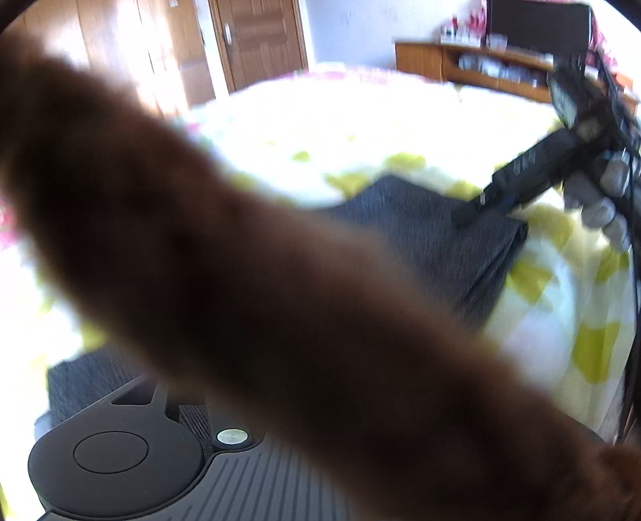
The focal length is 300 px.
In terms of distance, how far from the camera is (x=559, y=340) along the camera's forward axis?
0.160m

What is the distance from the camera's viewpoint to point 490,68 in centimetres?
97.4

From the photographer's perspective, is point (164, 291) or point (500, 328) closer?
point (164, 291)

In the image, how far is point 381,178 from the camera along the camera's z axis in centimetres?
32.9

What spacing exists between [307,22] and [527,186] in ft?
10.995

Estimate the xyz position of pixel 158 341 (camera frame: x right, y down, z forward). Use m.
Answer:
(-0.044, 0.017, 0.072)

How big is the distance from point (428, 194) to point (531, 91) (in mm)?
1195

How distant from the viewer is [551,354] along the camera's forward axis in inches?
6.07

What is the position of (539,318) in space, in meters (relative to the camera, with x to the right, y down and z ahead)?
(0.161, 0.030, 0.176)

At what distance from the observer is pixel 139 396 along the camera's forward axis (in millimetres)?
64

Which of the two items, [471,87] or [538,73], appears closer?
[538,73]

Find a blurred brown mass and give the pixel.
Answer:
[281,301]

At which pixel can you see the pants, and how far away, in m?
[453,249], 0.232 m

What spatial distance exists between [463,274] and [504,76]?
1395 mm

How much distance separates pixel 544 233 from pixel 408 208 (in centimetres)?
14.9

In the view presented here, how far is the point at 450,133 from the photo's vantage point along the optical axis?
17.31 inches

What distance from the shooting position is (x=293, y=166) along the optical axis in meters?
0.397

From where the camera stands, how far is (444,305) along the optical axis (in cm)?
19.1

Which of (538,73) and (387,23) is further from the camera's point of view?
(387,23)
